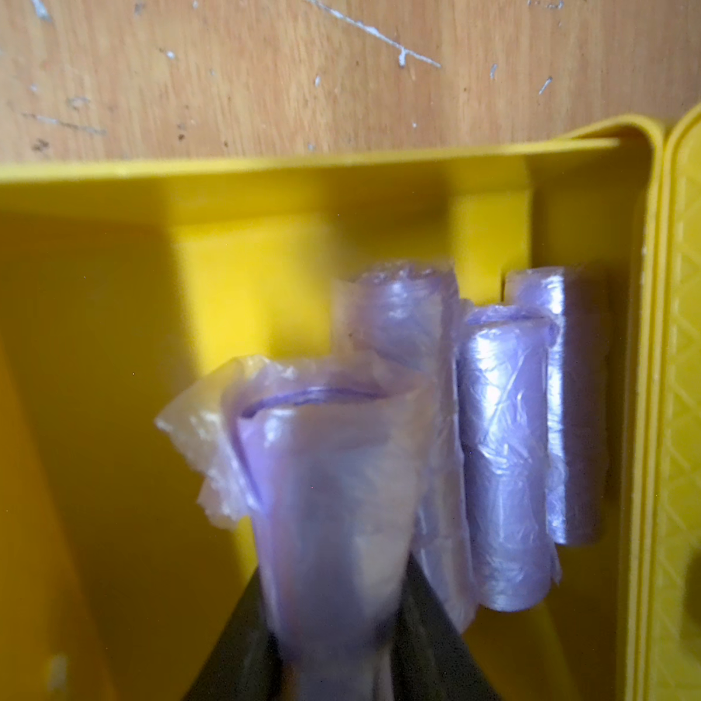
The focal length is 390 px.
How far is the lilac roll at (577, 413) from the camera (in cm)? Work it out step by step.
Actual size ≈ 9.2 cm
Edges: (551, 268), (600, 532)
Apparent size = √((600 - 551)² + (532 - 268)²) = 269 px
Depth = focal length · actual size / apparent size = 390 · 9.2 / 269 = 13.3 cm
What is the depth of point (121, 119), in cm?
10.1
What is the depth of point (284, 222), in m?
0.12
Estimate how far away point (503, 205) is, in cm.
16.4
